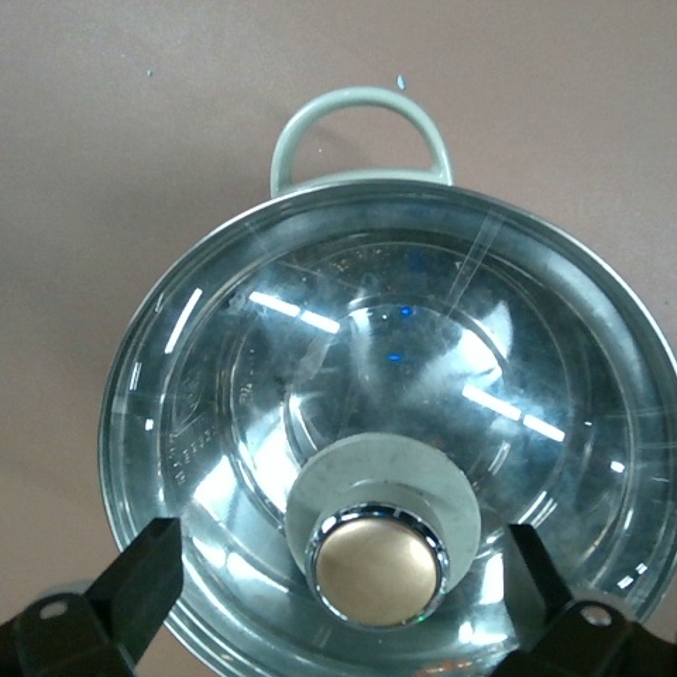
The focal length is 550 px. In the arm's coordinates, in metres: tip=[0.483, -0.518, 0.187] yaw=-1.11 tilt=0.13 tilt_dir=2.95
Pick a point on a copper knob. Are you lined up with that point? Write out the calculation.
Copper knob: pixel (377, 562)
Where the gripper would land: (343, 551)
Offset right in the image ≈ 0.011 m
Offset up in the image ≈ 0.000 m
Image right, in the arm's axes = (cos(yaw), sin(yaw)) = (cos(-1.11), sin(-1.11)) = (0.445, -0.896)
Image up, in the arm's axes = (-sin(yaw), cos(yaw)) = (0.896, 0.445)
Move = offset right × image right + offset up × image up = 0.011 × (0.445, -0.896) + 0.000 × (0.896, 0.445) = (0.005, -0.010) m
New position = tip + move = (0.483, -0.518) + (0.005, -0.010) = (0.488, -0.528) m
Distance to move = √(0.005² + (-0.010)²) = 0.011 m
Lined up (within 0.02 m)? 0.011 < 0.02, so yes
